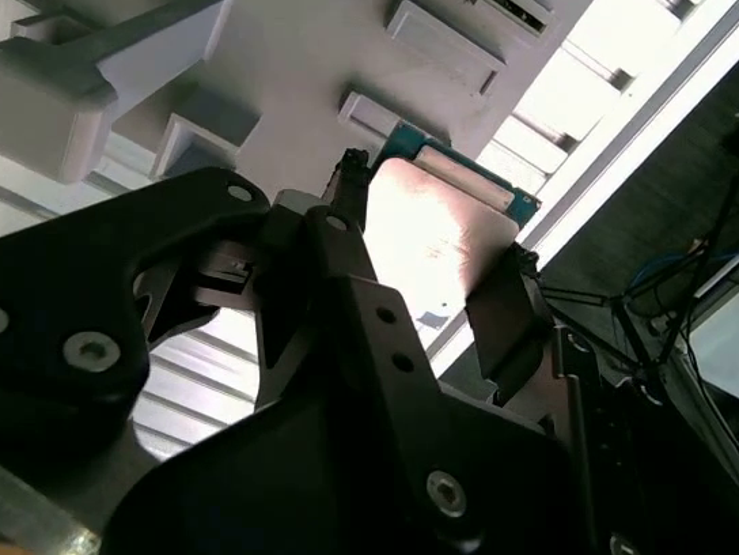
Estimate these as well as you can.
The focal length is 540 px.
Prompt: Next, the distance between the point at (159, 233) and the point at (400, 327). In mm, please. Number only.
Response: 41

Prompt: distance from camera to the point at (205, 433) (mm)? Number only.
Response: 439

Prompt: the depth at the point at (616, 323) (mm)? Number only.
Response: 1260

